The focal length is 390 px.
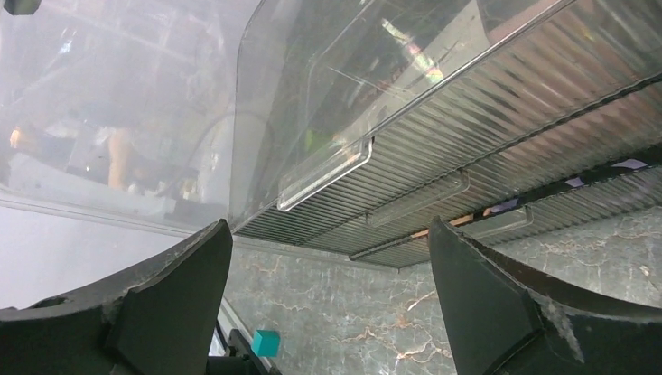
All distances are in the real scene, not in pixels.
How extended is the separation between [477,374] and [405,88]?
0.092 m

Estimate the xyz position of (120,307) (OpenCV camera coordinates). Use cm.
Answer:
(-3.9, 2.2, 7.3)

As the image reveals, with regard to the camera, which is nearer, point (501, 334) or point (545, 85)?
point (501, 334)

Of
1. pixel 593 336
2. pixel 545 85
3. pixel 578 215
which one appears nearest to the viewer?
pixel 593 336

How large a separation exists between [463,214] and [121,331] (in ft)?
0.624

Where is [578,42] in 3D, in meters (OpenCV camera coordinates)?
(0.067, -0.040, 0.105)

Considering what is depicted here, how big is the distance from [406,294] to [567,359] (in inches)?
10.93

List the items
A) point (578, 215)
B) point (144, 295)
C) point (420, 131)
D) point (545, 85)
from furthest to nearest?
1. point (578, 215)
2. point (420, 131)
3. point (545, 85)
4. point (144, 295)

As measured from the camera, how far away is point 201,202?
0.767 m

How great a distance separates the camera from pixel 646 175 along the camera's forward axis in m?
0.166

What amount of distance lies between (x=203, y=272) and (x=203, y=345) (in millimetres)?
22

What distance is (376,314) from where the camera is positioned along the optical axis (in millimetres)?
357

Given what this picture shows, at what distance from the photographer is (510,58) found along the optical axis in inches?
4.38

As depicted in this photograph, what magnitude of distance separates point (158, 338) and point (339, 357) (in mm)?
332

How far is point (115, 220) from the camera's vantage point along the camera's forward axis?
70.7cm

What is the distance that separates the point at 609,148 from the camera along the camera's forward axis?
154 millimetres

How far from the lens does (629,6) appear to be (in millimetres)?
94

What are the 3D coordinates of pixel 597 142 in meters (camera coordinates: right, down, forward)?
(0.104, -0.018, 0.151)

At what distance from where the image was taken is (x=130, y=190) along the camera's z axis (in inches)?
27.09

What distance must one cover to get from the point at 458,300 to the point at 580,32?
0.081 meters

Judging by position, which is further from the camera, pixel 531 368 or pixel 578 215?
pixel 578 215

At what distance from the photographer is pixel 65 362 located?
0.190 feet

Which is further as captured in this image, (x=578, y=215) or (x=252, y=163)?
(x=252, y=163)
